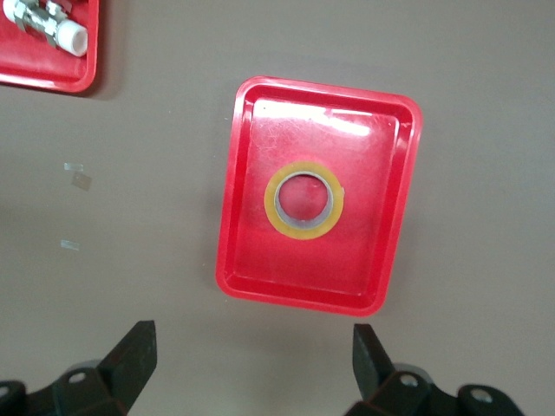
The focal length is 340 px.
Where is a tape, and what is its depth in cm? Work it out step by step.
Pixel: (297, 229)
Edges: (291, 237), (316, 162)
Span in pixels = √((316 − 291)² + (237 − 162)²) = 79 px
Real span ≈ 11.7 cm
Depth = focal length × real span / span in pixels = 340 × 11.7 / 79 = 50.4 cm
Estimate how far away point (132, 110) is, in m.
0.51
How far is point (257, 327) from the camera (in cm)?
56.2
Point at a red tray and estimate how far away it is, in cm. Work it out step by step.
Pixel: (359, 134)
Edges: (301, 306), (332, 86)
Span in pixels = √((332 − 301)² + (306 − 86)²) = 222 px
Real span ≈ 32.8 cm
Depth = focal length × real span / span in pixels = 340 × 32.8 / 222 = 50.2 cm
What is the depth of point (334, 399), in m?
0.58
